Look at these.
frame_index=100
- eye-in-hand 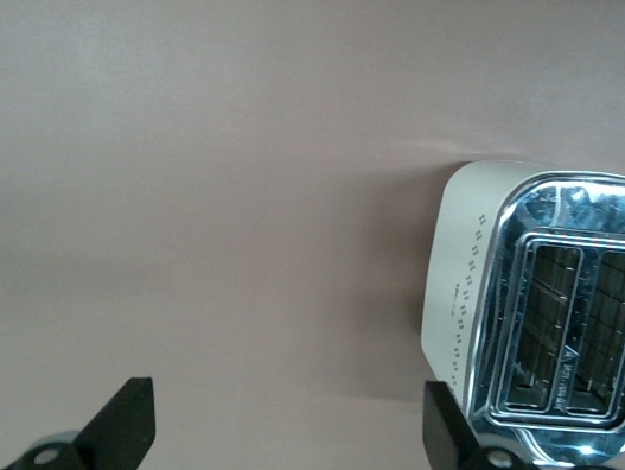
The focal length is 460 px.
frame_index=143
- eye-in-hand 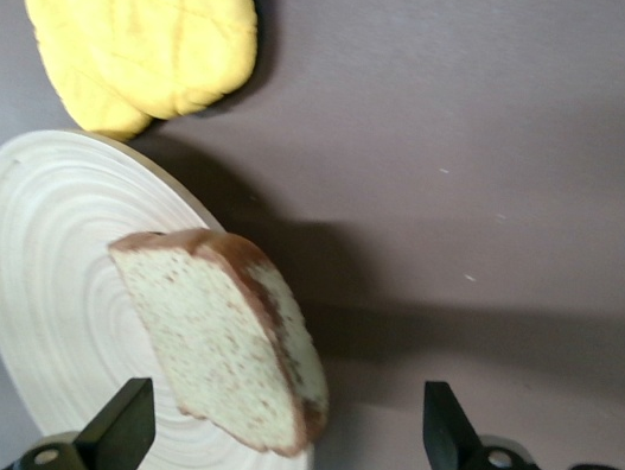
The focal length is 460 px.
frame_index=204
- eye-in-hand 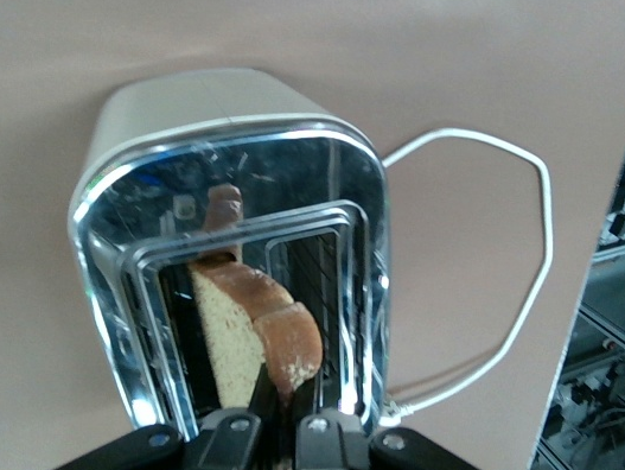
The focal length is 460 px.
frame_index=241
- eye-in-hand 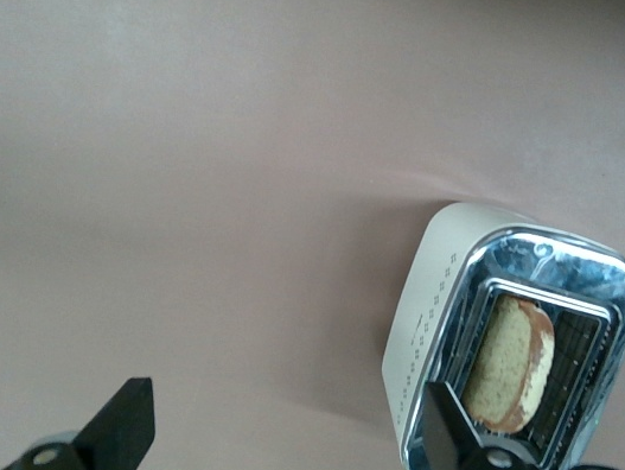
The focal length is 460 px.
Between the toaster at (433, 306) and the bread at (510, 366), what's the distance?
7.9 cm
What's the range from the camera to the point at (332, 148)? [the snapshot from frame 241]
52.1 cm
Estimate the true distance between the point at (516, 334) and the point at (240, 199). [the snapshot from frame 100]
31.2 cm
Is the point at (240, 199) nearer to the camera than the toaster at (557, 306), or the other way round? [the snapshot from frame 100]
the toaster at (557, 306)
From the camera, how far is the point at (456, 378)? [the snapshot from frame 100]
40.1 cm
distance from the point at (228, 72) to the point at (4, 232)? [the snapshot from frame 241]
33.0 cm
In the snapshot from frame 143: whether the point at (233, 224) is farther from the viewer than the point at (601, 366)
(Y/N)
Y
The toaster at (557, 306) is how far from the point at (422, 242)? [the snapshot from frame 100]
18.6 cm
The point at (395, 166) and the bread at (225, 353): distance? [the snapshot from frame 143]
11.0 cm
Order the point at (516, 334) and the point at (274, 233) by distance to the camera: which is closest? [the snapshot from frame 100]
the point at (516, 334)
